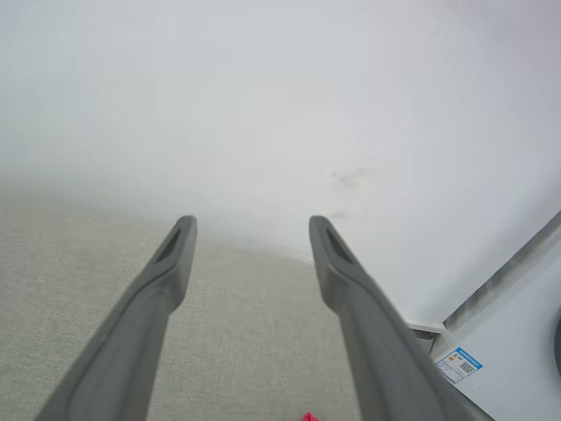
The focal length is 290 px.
In the real scene, point (304, 106) and point (547, 362) are separated by 79.1 centimetres, point to point.
The distance from the camera to point (7, 25) is 40.1 centimetres.
The camera sees point (77, 180) at a depth of 55.1 centimetres.
The distance from point (229, 288) to point (279, 320) is 8.0 centimetres.
